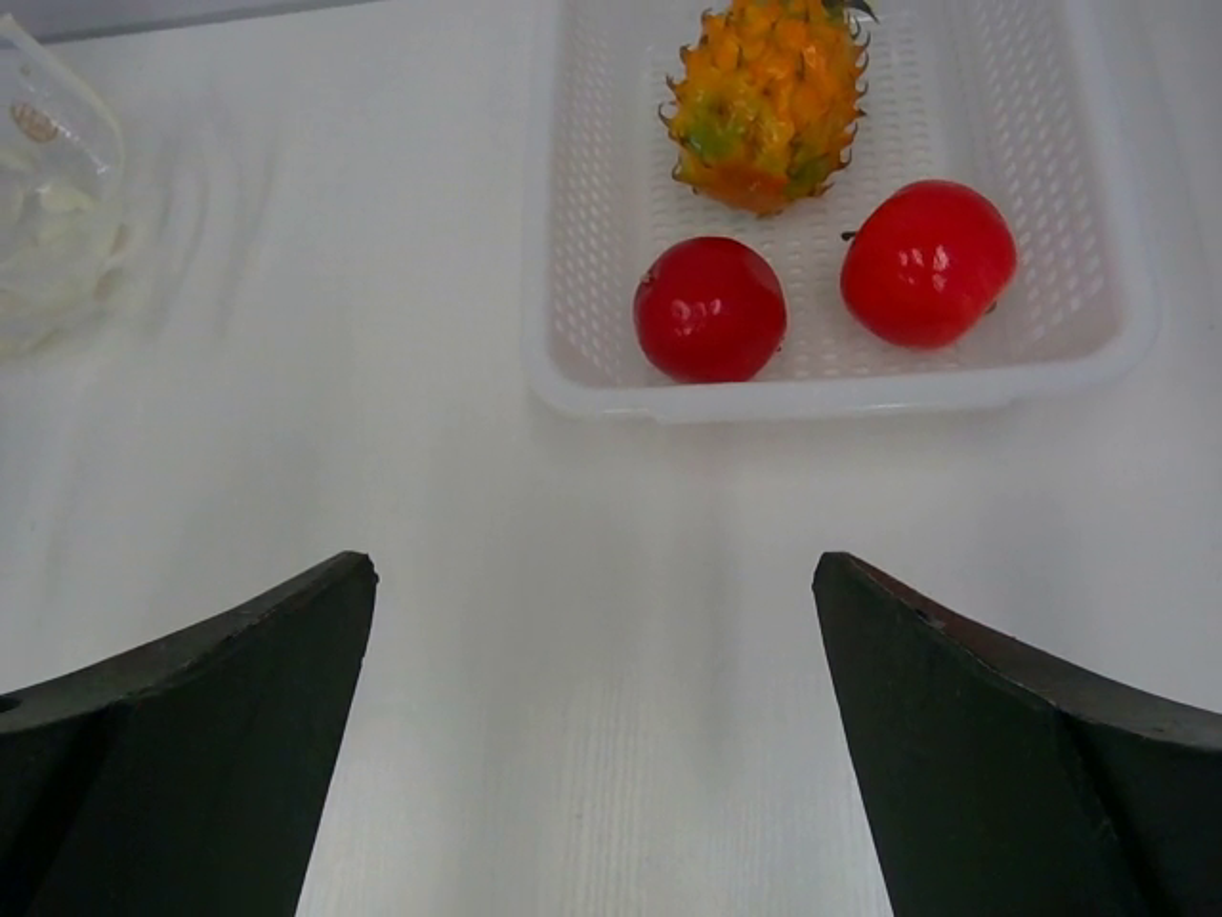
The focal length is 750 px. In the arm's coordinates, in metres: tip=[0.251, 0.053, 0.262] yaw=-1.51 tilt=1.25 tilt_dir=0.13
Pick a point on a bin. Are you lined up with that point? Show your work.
Bin: at (842, 390)
Spot straight below the gripper: (688, 680)
Error right in the image ≈ 0.074 m
Error up in the image ≈ 0.104 m
Image right, in the arm's axes = (cos(yaw), sin(yaw)) = (cos(-1.51), sin(-1.51)) = (0.061, -0.998)
Image up, in the arm's axes = (-sin(yaw), cos(yaw)) = (0.998, 0.061)
Move = error right × image right + error up × image up = 0.074 × (0.061, -0.998) + 0.104 × (0.998, 0.061) = (0.108, -0.068) m
New position = tip + move = (0.251, 0.053) + (0.108, -0.068) = (0.359, -0.015) m
Length of the move = √(0.108² + (-0.068)²) = 0.128 m
Lined up (within 0.02 m)? 0.128 ≥ 0.02, so no
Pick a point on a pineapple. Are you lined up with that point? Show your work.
Pineapple: at (768, 100)
Spot straight below the gripper: (688, 680)
Error right in the image ≈ 0.056 m
Error up in the image ≈ 0.261 m
Image right, in the arm's axes = (cos(yaw), sin(yaw)) = (cos(-1.51), sin(-1.51)) = (0.061, -0.998)
Image up, in the arm's axes = (-sin(yaw), cos(yaw)) = (0.998, 0.061)
Move = error right × image right + error up × image up = 0.056 × (0.061, -0.998) + 0.261 × (0.998, 0.061) = (0.264, -0.040) m
New position = tip + move = (0.251, 0.053) + (0.264, -0.040) = (0.515, 0.013) m
Length of the move = √(0.264² + (-0.040)²) = 0.267 m
Lined up (within 0.02 m)? 0.267 ≥ 0.02, so no
